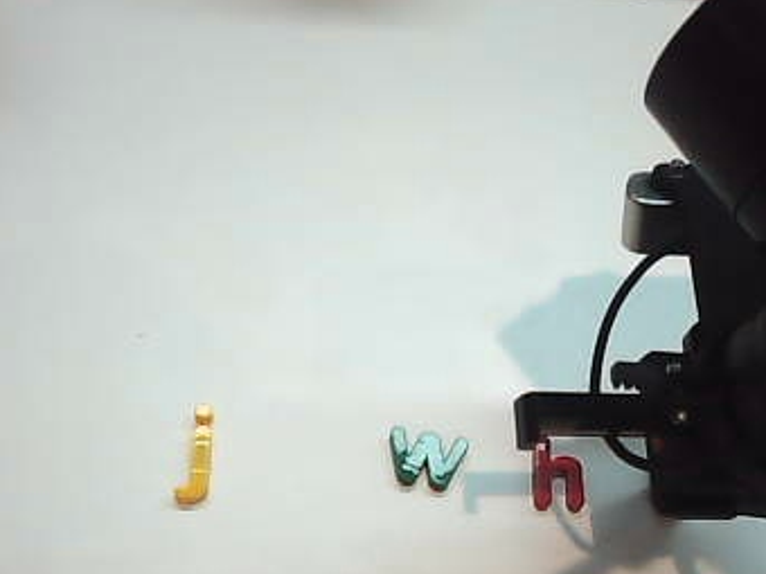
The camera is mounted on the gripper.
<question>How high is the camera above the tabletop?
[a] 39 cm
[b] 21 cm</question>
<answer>[a] 39 cm</answer>
